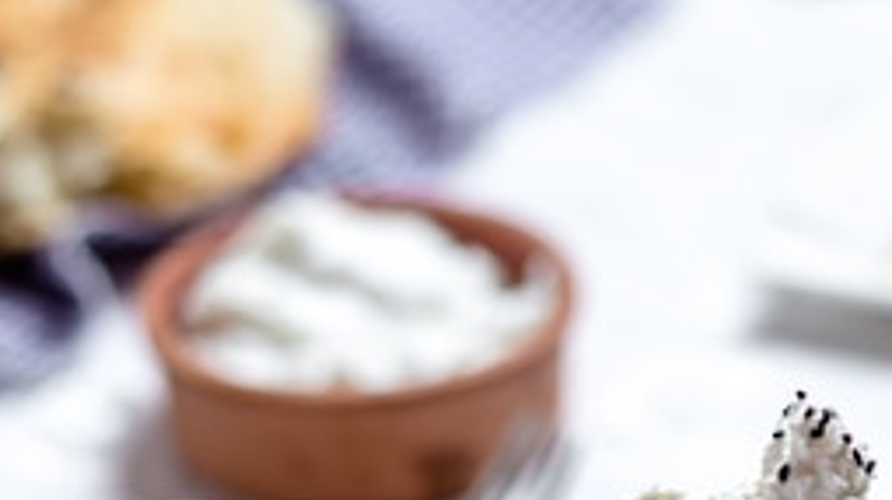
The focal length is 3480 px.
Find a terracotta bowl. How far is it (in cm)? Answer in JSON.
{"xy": [358, 421], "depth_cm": 80.3}
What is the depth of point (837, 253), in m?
0.911
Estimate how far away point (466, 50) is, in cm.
103.8
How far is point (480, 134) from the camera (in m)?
1.011
